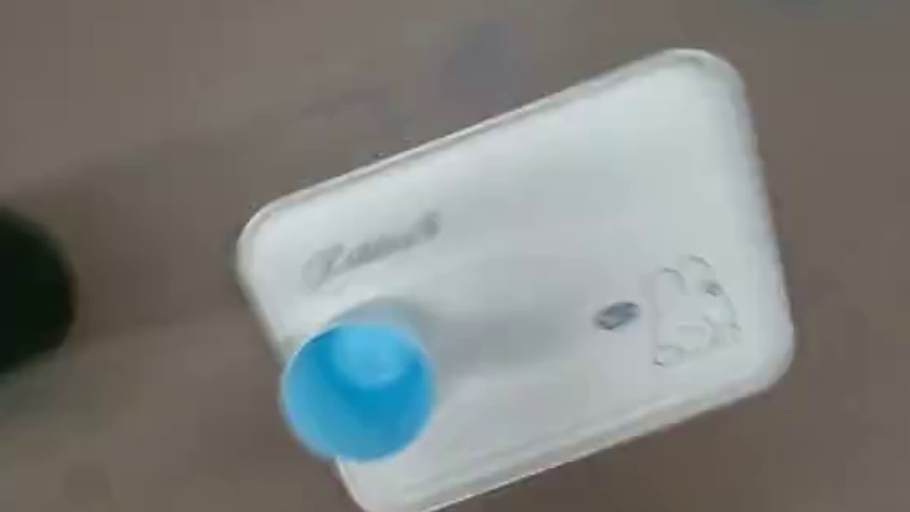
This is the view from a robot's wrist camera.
Question: Width of the white tray at column 515, row 285 please. No need to be exact. Use a full sentence.
Answer: The true width of the white tray at column 515, row 285 is 31 cm.

Question: What distance separates the blue cup at column 360, row 388 from the camera? No need to be exact. Use a full sentence.
Answer: The camera is separated from the blue cup at column 360, row 388 by 39 cm.

Question: Can you estimate how wide the blue cup at column 360, row 388 actually is? No need to be exact. Use a full sentence.
Answer: The breadth of the blue cup at column 360, row 388 is about 8 cm.

Question: depth from camera for the white tray at column 515, row 285
No need to be exact. Use a full sentence.
Answer: The distance from the camera to the white tray at column 515, row 285 comes out to 39 cm.

Question: What distance separates the white tray at column 515, row 285 from the blue cup at column 360, row 388? No need to be exact. Use a full sentence.
Answer: distance from the white tray at column 515, row 285 to the blue cup at column 360, row 388 is roughly 11 cm

